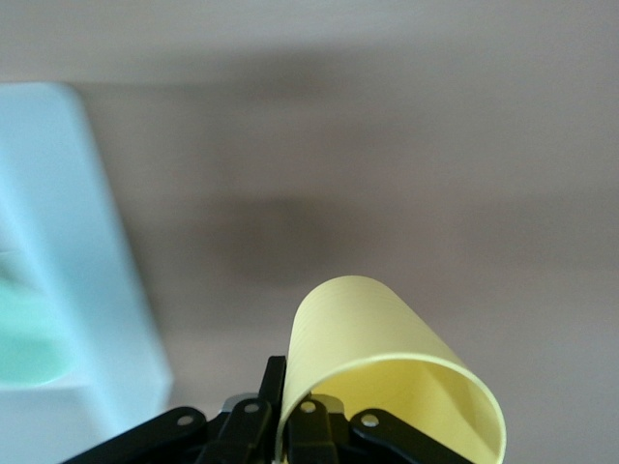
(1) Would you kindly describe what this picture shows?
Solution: A black gripper is at the rim of a yellow cup above a blurry greyish surface, with a pale blue container holding something green at the left.
(2) What depth would a depth sensor at the camera report for the spot @ 87,243, in metres? Leave out the unit.
Solution: 0.304
(3) Distance to point 44,159 exceeds distance to point 424,17 by how much, in metres? Leave out the unit.
Solution: 0.039
(4) distance camera point 537,285
In metres, please. Leave out the unit.
Solution: 0.340
(5) Between the cup @ 387,338 and point 269,63, what's closest to the camera?
Solution: cup @ 387,338
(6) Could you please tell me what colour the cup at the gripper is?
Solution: The cup at the gripper is yellow.
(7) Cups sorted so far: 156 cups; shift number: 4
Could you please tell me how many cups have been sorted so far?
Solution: So far, 156 cups have been sorted.
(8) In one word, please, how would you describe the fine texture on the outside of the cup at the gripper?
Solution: Ribbed
